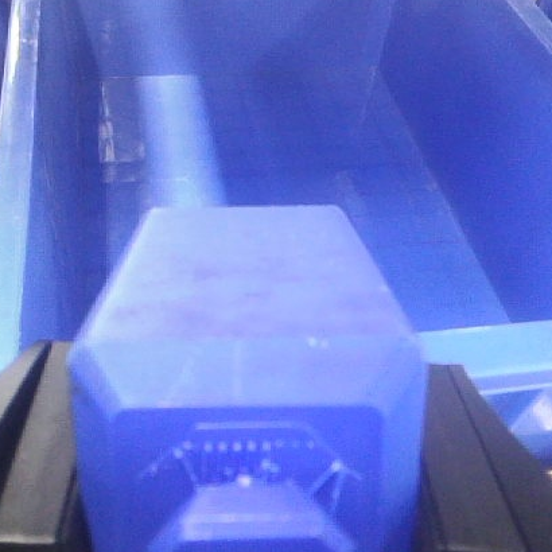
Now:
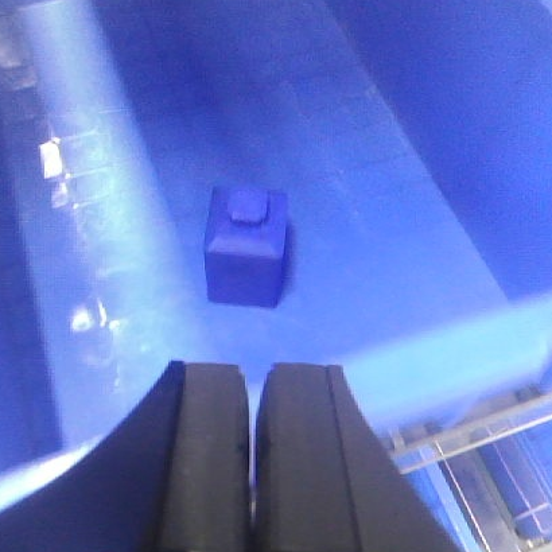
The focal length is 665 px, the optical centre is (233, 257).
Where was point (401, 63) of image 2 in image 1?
[464, 162]
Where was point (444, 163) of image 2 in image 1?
[494, 250]
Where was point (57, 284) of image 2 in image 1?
hidden
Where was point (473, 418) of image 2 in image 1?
hidden
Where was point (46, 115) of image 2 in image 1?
[145, 160]
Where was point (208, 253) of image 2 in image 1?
hidden
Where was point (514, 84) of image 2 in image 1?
out of view
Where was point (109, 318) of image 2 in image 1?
hidden
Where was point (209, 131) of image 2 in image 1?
[284, 195]
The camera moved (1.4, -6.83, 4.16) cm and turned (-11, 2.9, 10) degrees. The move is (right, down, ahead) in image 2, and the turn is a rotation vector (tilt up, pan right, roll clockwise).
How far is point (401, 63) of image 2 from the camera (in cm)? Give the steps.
Match in image 1: (464, 162)
Lens distortion: small
Corrected for the turn = (464, 162) rotated by (11, -2.9, -10) degrees = (406, -9)
Shift in y = -9 − 63 = -72 px
Pixels from centre = -9 − 257 = -266 px
Depth = (focal length × move down − pixels from centre × move ahead) ÷ shift = (665 × (-6.83) − (-266) × 4.16) ÷ (-72) = (-4541.95 − (-1106.56)) ÷ (-72) = -3435.39 ÷ (-72) = 47.7 cm
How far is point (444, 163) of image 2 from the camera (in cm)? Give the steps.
Match in image 1: (494, 250)
Lens distortion: small
Corrected for the turn = (494, 250) rotated by (11, -2.9, -10) degrees = (446, 79)
Shift in y = 79 − 163 = -84 px
Pixels from centre = 79 − 257 = -178 px
Depth = (focal length × move down − pixels from centre × move ahead) ÷ shift = (665 × (-6.83) − (-178) × 4.16) ÷ (-84) = (-4541.95 − (-740.48)) ÷ (-84) = -3801.47 ÷ (-84) = 45.3 cm
